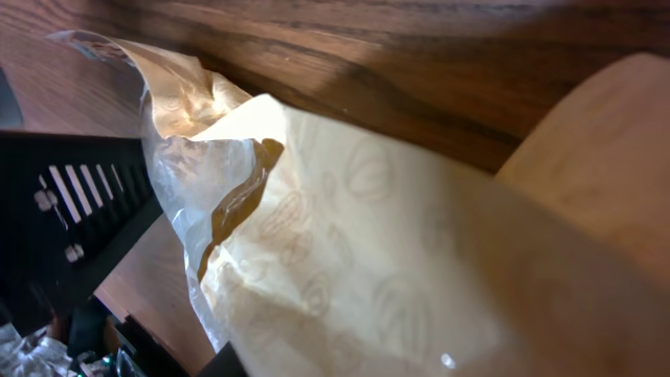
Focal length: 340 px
### nearer the camera? the spot at <84, 245> or the spot at <580, 91>
[A] the spot at <84, 245>
[B] the spot at <580, 91>
B

### Of the spot at <516, 126> and the spot at <340, 116>, which one is farther from the camera?
[A] the spot at <516, 126>
[B] the spot at <340, 116>
B

### how far apart the spot at <516, 126> and the spot at <395, 305>
[A] 5 cm
[B] 3 cm
A

### What's the length of the vector from the spot at <84, 245> to the spot at <580, 91>?
[A] 29 cm
[B] 16 cm
[C] 9 cm
B

### please estimate depth for the spot at <74, 53>
[A] 12 cm
[B] 31 cm
[C] 20 cm
C

### How far does the camera sit from the spot at <395, 305>?
[A] 16 cm
[B] 9 cm
[C] 3 cm
[D] 5 cm
B

